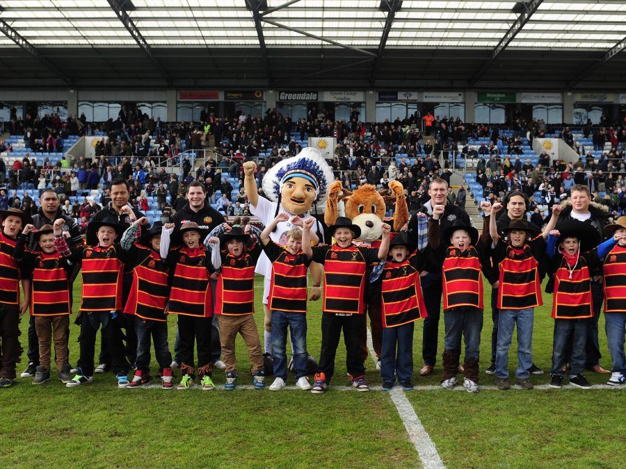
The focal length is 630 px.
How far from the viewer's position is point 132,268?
20.9 ft

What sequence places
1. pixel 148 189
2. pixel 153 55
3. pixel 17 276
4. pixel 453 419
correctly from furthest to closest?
pixel 153 55 → pixel 148 189 → pixel 17 276 → pixel 453 419

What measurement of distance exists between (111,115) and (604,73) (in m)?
27.1

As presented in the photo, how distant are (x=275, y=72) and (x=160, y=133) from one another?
6.74 m

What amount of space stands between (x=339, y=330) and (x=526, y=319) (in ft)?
5.83

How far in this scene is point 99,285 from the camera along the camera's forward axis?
608 centimetres

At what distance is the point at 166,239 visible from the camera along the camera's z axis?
6.09 metres

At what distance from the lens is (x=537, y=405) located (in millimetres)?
5424

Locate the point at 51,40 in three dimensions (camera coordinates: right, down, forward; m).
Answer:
(-11.89, -8.84, 28.89)

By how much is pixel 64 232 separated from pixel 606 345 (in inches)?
264

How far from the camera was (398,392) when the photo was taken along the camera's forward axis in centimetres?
587

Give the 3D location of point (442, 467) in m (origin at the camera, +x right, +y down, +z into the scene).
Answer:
(0.85, 1.54, 4.17)

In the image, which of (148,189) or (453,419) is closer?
(453,419)

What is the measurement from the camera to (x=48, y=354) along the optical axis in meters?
6.21

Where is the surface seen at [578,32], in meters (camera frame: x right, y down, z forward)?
(11.47, -8.75, 27.13)

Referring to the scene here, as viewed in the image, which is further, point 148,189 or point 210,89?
point 210,89

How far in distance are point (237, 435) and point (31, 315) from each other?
9.01 ft

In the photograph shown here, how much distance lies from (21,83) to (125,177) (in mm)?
14082

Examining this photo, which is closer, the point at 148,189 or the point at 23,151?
the point at 148,189

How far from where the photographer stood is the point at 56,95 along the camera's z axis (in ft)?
117

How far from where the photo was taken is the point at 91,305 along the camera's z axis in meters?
6.05

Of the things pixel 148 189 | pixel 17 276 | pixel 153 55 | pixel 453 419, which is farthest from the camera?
pixel 153 55

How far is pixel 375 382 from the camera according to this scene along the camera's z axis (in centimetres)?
625
